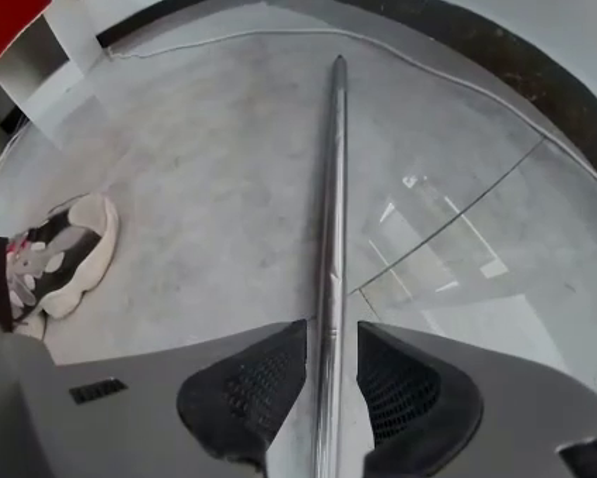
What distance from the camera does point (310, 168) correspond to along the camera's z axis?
0.636 ft

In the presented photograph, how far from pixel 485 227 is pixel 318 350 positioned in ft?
0.58

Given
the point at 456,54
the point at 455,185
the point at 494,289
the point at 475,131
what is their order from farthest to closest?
the point at 456,54
the point at 475,131
the point at 455,185
the point at 494,289

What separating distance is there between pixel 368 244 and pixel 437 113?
0.20 m

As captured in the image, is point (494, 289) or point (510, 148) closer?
point (494, 289)

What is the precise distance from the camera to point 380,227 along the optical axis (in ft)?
0.54

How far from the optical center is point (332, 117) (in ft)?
0.69

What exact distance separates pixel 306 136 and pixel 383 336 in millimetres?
200

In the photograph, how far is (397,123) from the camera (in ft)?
0.67

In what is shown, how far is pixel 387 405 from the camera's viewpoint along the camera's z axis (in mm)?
73

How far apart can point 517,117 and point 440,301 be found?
0.32m

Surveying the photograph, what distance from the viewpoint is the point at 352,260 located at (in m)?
0.16

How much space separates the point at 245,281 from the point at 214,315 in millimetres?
35

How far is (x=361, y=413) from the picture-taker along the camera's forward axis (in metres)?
0.12

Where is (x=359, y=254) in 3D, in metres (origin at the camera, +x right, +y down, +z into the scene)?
(0.047, 0.012, 0.159)

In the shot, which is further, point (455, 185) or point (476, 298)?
point (455, 185)

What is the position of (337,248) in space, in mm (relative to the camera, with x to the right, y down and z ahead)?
(28, 7, 154)

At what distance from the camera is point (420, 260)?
0.15 metres

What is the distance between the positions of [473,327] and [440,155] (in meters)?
0.17

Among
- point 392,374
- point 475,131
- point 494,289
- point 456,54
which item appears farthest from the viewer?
point 456,54

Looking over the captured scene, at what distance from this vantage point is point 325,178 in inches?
7.24

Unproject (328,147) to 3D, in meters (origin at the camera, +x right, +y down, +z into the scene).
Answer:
(0.028, -0.090, 0.197)

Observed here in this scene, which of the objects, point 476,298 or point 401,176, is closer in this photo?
point 476,298
